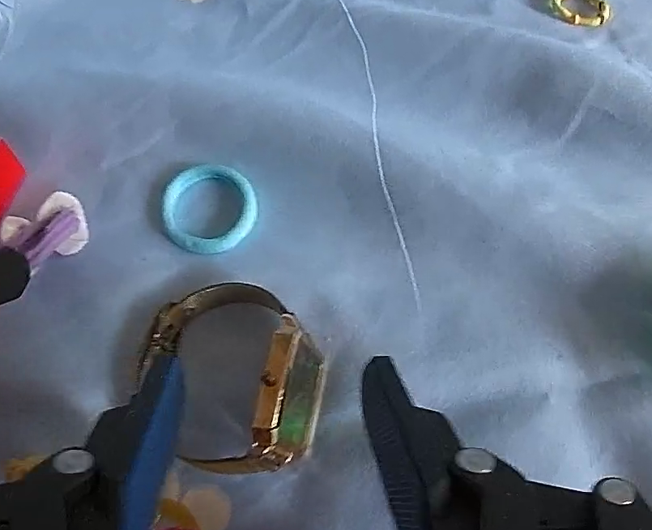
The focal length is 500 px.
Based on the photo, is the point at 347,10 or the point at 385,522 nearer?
the point at 385,522

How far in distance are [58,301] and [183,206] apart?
6.3 cm

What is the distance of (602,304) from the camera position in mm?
124

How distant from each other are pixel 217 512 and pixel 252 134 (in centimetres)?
13.2

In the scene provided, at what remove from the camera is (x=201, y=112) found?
7.69 inches

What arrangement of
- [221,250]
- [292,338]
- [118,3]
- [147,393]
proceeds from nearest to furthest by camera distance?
[147,393] < [292,338] < [221,250] < [118,3]

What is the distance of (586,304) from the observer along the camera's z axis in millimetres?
126

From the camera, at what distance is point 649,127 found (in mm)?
142

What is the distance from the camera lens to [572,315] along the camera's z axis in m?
0.126

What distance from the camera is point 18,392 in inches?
6.14

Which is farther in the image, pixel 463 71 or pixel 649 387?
pixel 463 71

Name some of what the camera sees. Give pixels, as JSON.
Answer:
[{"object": "turquoise hair band", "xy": [210, 211]}, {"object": "metal band", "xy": [259, 379]}, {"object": "small gold ring", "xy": [581, 6]}]

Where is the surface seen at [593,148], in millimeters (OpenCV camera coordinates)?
(91, -37, 147)

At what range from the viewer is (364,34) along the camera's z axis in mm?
206

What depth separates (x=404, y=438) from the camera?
0.088 meters

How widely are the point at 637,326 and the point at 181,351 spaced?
13.8cm

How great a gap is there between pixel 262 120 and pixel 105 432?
13.3 cm

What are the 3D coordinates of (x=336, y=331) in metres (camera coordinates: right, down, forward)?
(0.003, 0.019, 0.144)
